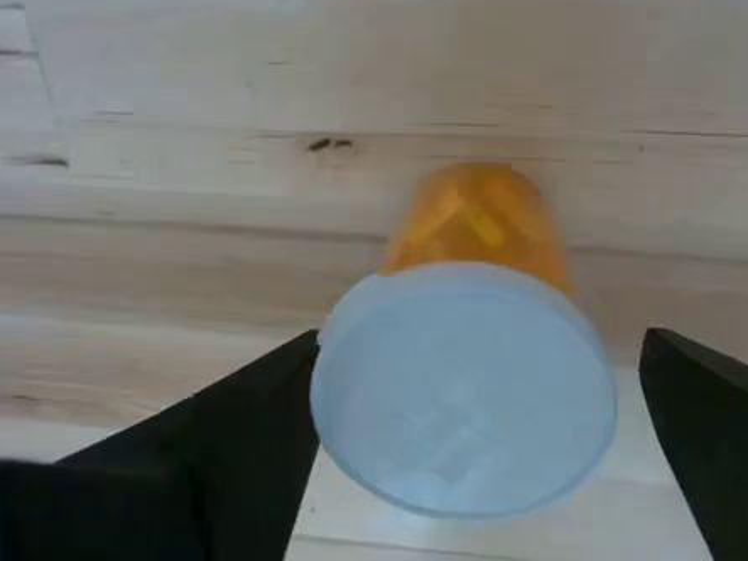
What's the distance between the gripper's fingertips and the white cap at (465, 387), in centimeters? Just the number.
3.3
